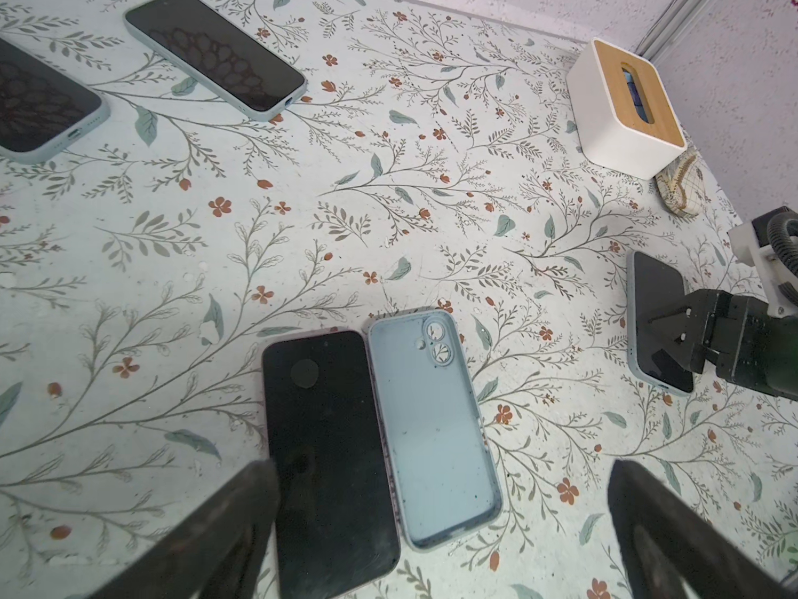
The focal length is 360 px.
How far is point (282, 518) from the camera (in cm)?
21.6
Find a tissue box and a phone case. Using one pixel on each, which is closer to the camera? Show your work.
Tissue box: pixel (628, 126), depth ≈ 44.7 cm
Phone case: pixel (443, 466), depth ≈ 26.2 cm
Depths: 26.2 < 44.7
Closer to the camera: phone case
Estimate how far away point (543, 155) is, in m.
0.463
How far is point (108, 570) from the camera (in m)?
0.186
